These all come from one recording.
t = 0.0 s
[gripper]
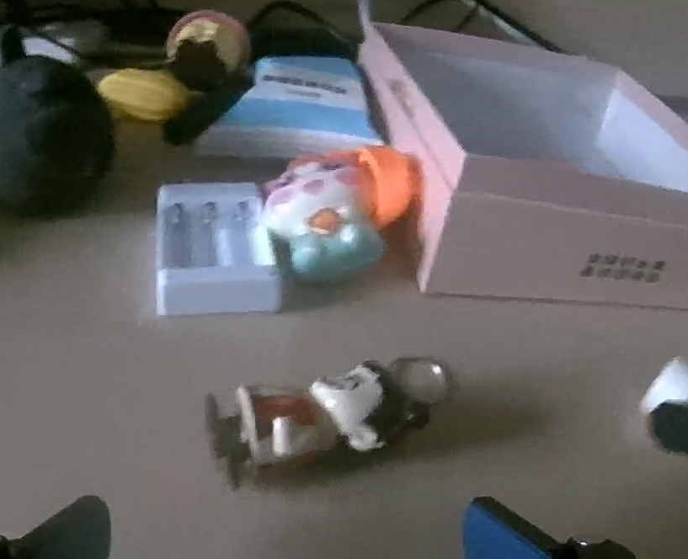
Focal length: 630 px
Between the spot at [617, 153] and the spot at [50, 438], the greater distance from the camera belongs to the spot at [617, 153].
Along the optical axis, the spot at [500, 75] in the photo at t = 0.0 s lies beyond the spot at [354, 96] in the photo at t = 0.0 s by 7.4 centimeters.
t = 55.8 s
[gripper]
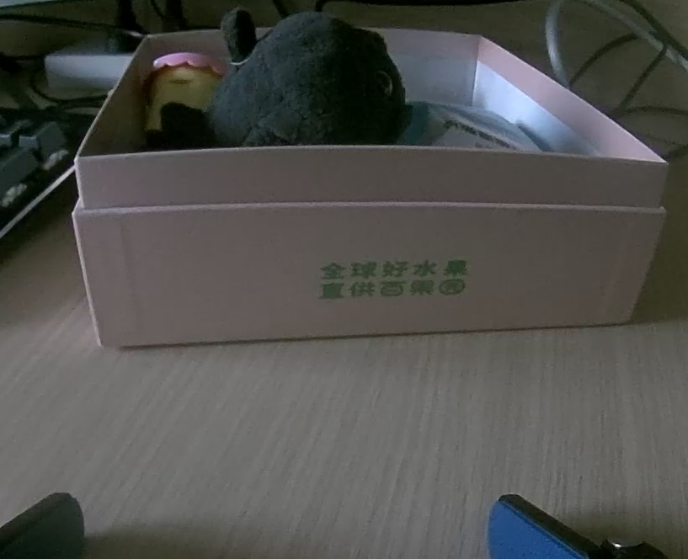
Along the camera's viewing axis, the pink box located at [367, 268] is 20.2 centimeters out.
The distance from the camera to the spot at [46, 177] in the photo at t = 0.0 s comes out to 25.3 centimeters.
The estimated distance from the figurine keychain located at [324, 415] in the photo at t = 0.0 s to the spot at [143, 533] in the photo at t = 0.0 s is 6.4 centimeters.
